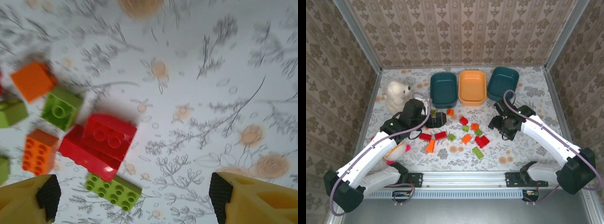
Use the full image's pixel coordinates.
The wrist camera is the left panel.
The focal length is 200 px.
Before grasping the flat green brick located at (114, 191), does the gripper need to go left?
yes
how far ahead of the gripper tips is the flat green brick located at (114, 191) along its axis
roughly 10.2 cm
How far is the flat green brick located at (114, 191) displaced vertically from the end effector's aim, in the end effector frame?
down: 11.9 cm
